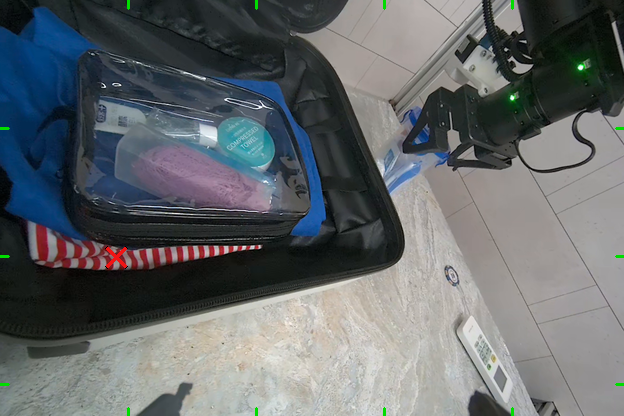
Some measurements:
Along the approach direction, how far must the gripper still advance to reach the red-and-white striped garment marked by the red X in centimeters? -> 13.4 centimeters
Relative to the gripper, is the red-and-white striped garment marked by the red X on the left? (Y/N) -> Y
